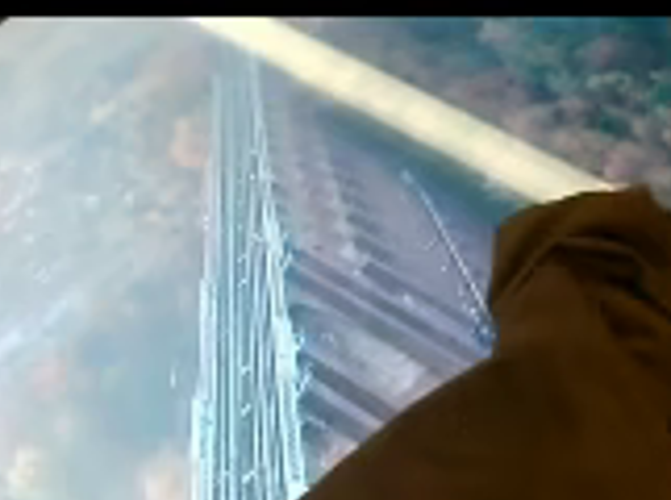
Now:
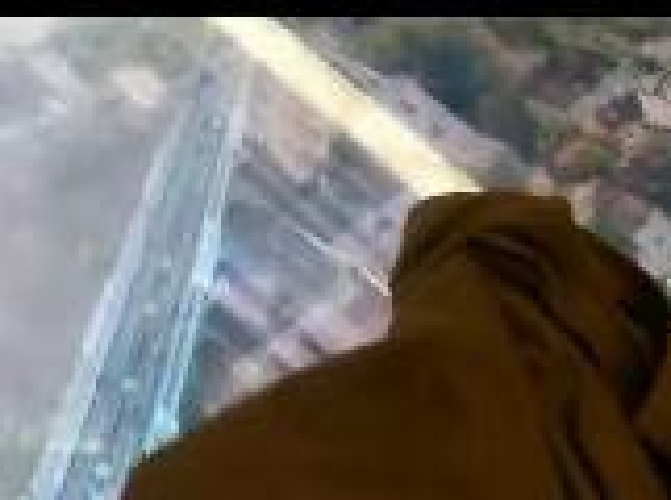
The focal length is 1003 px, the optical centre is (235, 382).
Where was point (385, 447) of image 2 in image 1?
[507, 463]
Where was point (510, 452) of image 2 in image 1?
[632, 444]
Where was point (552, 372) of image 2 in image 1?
[663, 359]
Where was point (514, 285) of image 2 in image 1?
[609, 282]
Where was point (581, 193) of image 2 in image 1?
[665, 177]
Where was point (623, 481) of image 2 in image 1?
out of view
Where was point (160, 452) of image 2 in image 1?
out of view
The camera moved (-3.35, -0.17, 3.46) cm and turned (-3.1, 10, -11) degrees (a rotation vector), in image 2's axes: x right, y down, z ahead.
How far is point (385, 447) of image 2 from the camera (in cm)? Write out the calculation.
In image 1: (507, 463)
Lens distortion: small
With the camera's turn undone = (507, 463) rotated by (3.1, -10, 11) degrees = (312, 439)
Parallax in x = 312 - 385 = -73 px
Pixels from centre = 312 - 235 = 77 px
Depth = (focal length × move right - pixels from centre × move ahead) / parallax = (1003 × (-3.35) - 77 × 3.46) / (-73) = (-3360.05 - 266.42) / (-73) = -3626.47 / (-73) = 49.7 cm
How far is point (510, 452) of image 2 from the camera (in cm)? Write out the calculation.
In image 1: (632, 444)
Lens distortion: small
With the camera's turn undone = (632, 444) rotated by (3.1, -10, 11) degrees = (428, 443)
Parallax in x = 428 - 510 = -82 px
Pixels from centre = 428 - 235 = 193 px
Depth = (focal length × move right - pixels from centre × move ahead) / parallax = (1003 × (-3.35) - 193 × 3.46) / (-82) = (-3360.05 - 667.78) / (-82) = -4027.83 / (-82) = 49.1 cm
